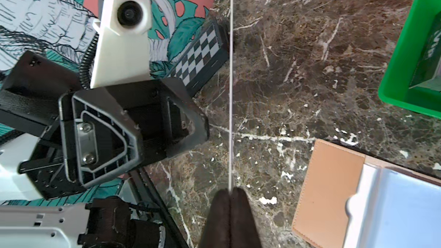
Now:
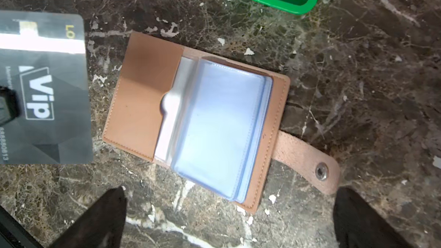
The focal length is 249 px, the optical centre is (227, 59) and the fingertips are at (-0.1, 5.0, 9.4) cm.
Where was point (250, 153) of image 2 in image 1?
out of view
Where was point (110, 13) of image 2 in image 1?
[295, 123]
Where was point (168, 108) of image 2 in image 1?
[353, 211]
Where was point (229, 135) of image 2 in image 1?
out of view
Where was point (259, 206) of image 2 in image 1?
out of view
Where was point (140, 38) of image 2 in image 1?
[321, 144]
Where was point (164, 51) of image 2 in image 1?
[346, 158]
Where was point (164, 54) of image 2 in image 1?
[345, 160]
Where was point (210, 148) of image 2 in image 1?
out of view
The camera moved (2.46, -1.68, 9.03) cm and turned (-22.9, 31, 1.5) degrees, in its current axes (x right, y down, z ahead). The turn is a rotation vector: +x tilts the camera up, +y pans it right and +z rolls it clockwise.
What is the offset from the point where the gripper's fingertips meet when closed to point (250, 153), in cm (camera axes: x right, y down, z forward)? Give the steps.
In image 1: out of view, so can't triangulate
Estimated depth ≈ 19.8 cm
Right of the camera ≈ 1.8 cm
Down from the camera ≈ 6.9 cm
From the fingertips = (right, down, depth) - fingertips = (1.8, 6.9, 19.8) - (-0.1, 5.0, 9.4) = (1.9, 1.9, 10.4) cm
Between the fingers? no
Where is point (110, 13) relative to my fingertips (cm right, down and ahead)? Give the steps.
In image 1: (295, 123)
Lens distortion: small
With the camera's turn undone = (295, 123) rotated by (22.9, -31, -1.5) degrees = (155, 19)
Parallax in x = 155 - 110 = 45 px
Pixels from centre = 155 - 227 = -72 px
Depth = (focal length × move right - pixels from centre × move ahead) / parallax = (249 × 2.46 - (-72) × 9.03) / 45 = (612.54 - (-650.16)) / 45 = 1262.7 / 45 = 28.1 cm
Right of the camera ≈ -13.1 cm
Down from the camera ≈ -4.9 cm
From the fingertips = (right, down, depth) - fingertips = (-13.1, -4.9, 28.1) - (-0.1, 5.0, 9.4) = (-13.0, -9.9, 18.7) cm
Between the fingers? no
